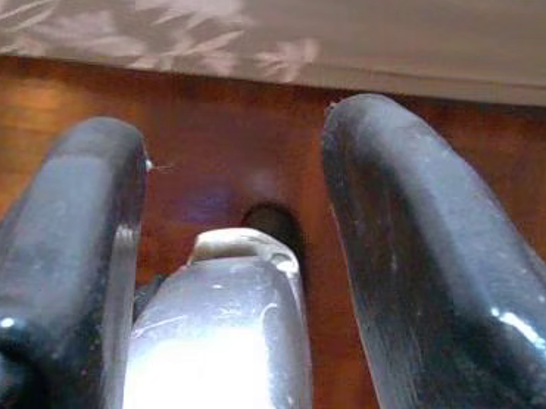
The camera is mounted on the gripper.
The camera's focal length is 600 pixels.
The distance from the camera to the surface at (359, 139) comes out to 8 centimetres.
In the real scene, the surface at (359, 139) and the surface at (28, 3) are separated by 40 centimetres, point to point.
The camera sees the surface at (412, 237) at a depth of 7 centimetres.
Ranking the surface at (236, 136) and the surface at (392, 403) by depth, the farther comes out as the surface at (236, 136).
